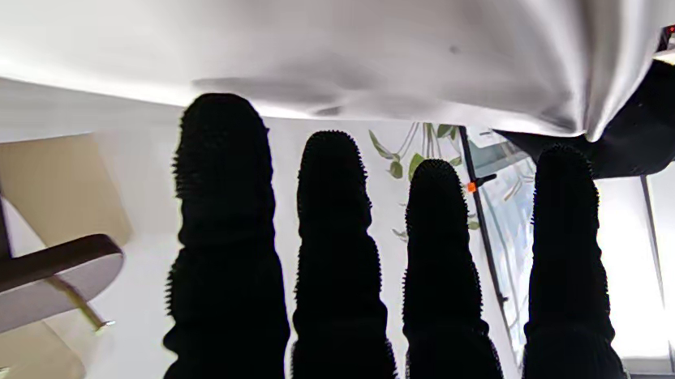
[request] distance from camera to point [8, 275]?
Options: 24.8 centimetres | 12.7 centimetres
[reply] 24.8 centimetres
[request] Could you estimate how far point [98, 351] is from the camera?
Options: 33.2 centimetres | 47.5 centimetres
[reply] 47.5 centimetres
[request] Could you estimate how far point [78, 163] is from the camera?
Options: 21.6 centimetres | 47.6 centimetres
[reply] 47.6 centimetres
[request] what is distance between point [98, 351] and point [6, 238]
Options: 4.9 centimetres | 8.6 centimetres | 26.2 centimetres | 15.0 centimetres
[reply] 26.2 centimetres
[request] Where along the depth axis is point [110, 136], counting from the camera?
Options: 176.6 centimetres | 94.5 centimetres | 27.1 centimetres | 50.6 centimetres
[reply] 50.6 centimetres
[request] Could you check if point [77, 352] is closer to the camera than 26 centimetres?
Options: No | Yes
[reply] No
